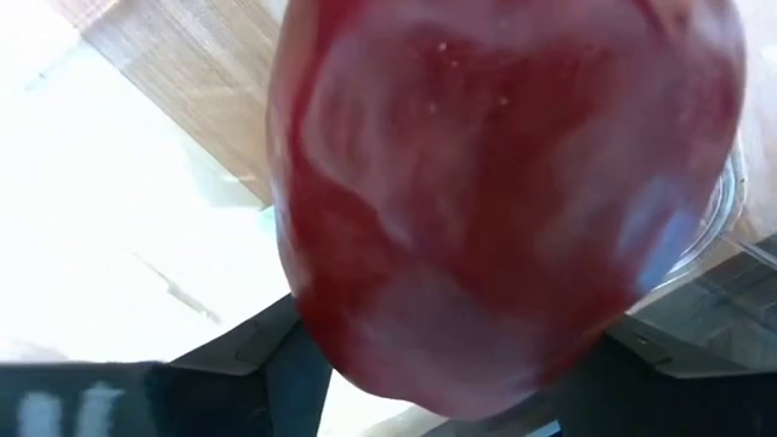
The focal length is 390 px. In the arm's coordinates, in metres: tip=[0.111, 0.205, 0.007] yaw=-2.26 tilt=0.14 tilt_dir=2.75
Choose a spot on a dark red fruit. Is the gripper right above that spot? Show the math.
Dark red fruit: pixel (498, 182)
Going straight down, the gripper lands at: (429, 287)
Gap right in the picture ≈ 0.005 m
Gap up in the picture ≈ 0.044 m
Picture right, in the arm's axes = (cos(yaw), sin(yaw)) = (cos(-2.26), sin(-2.26)) = (-0.636, -0.772)
Picture up, in the arm's axes = (-sin(yaw), cos(yaw)) = (0.772, -0.636)
Move = gap right × picture right + gap up × picture up = 0.005 × (-0.636, -0.772) + 0.044 × (0.772, -0.636) = (0.031, -0.032) m
Goal = tip + move = (0.111, 0.205) + (0.031, -0.032) = (0.142, 0.173) m
Length of the move = √(0.031² + (-0.032)²) = 0.045 m
Lined up (within 0.02 m)? 0.045 ≥ 0.02, so no
